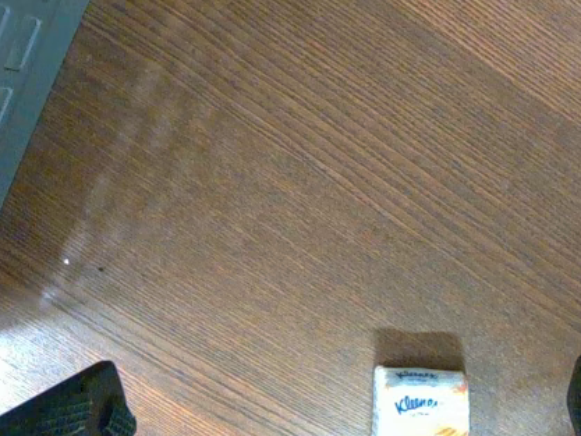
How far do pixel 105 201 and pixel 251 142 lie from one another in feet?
0.324

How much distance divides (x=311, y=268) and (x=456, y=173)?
104 mm

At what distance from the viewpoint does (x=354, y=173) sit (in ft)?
0.873

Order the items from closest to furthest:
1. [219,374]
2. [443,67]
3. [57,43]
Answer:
[443,67] < [57,43] < [219,374]

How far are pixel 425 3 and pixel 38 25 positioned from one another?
0.204 metres

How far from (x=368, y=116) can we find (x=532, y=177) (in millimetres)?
103

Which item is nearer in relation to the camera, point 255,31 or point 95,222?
point 255,31

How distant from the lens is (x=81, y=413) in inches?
3.38

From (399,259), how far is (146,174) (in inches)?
6.35

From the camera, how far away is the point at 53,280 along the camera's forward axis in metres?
0.307

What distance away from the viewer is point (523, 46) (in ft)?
0.789

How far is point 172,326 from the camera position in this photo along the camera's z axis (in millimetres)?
298

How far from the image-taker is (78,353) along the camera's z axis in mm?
311

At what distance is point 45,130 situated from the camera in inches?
11.60

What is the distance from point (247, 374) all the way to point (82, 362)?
0.356 ft

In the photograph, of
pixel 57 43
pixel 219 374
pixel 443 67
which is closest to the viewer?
pixel 443 67

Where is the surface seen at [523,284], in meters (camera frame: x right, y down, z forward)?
(0.140, 0.040, 0.257)

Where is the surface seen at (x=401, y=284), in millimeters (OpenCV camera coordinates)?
(68, 41, 270)

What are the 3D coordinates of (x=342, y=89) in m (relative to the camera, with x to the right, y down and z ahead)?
(0.030, -0.074, 0.261)

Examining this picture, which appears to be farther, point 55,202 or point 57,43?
point 55,202

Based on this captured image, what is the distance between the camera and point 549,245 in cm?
25.1

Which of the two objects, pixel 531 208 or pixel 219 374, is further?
pixel 219 374

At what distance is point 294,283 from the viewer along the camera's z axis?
0.281 meters
